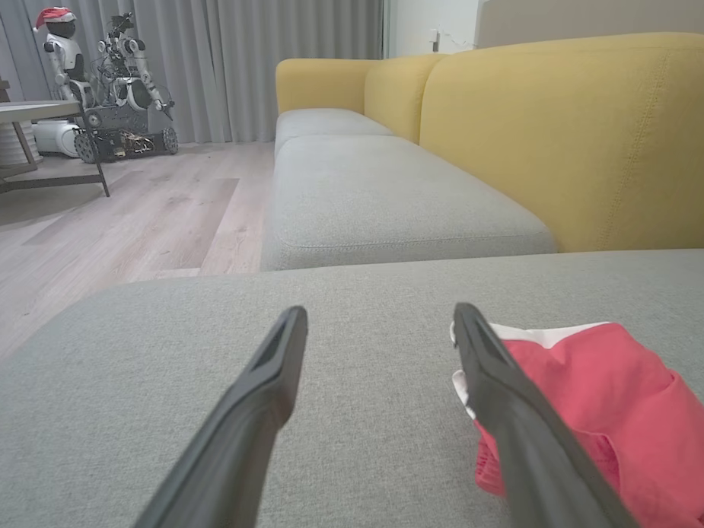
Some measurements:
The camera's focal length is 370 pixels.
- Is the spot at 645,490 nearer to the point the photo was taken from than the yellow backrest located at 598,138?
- yep
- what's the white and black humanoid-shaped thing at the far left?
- A humanoid robot
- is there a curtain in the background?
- Yes, a grey curtain hangs along the back wall.
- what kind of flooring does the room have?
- It has light, wood-look plank flooring.
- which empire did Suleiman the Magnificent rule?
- He ruled the Ottoman Empire.
